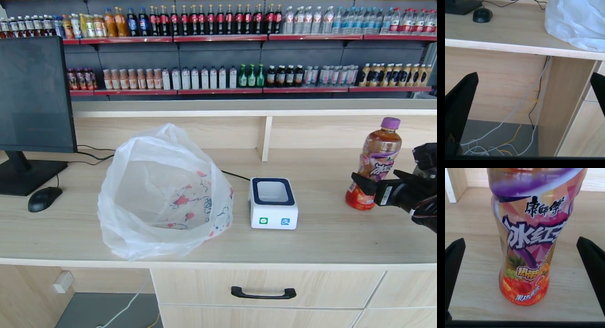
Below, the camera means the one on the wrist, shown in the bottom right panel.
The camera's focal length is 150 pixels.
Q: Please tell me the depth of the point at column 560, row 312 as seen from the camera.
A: Roughly 0.185 m.
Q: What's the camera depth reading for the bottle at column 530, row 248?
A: Roughly 0.106 m.
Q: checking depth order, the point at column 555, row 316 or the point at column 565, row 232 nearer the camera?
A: The point at column 555, row 316.
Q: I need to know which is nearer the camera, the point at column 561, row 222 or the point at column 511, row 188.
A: The point at column 511, row 188.
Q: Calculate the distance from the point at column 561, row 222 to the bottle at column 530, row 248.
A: Roughly 0.028 m.
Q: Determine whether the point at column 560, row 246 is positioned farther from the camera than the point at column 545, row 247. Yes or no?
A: Yes.
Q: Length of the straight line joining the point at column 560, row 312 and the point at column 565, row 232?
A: Roughly 0.162 m.
